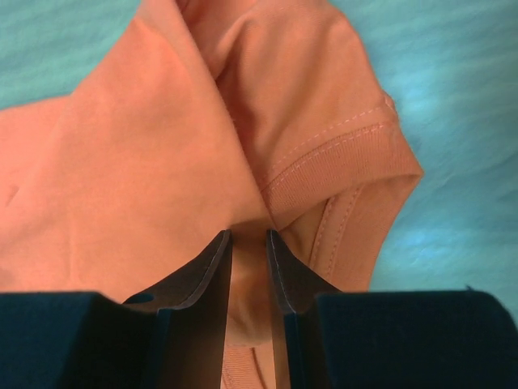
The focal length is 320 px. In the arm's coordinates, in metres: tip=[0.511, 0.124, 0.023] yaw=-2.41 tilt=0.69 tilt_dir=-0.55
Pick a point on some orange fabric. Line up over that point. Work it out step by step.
Orange fabric: pixel (241, 115)
Going straight down, the gripper lands at: (252, 233)
Error right in the image ≈ -0.002 m
Error up in the image ≈ 0.056 m
Image right, in the arm's axes = (cos(yaw), sin(yaw)) = (cos(-2.41), sin(-2.41)) = (-0.744, -0.668)
Image up, in the arm's axes = (-sin(yaw), cos(yaw)) = (0.668, -0.744)
Move = error right × image right + error up × image up = -0.002 × (-0.744, -0.668) + 0.056 × (0.668, -0.744) = (0.039, -0.040) m
New position = tip + move = (0.511, 0.124) + (0.039, -0.040) = (0.550, 0.084) m
Distance to move = √(0.039² + (-0.040)²) = 0.056 m
Already lined up (within 0.02 m)? 0.056 ≥ 0.02, so no
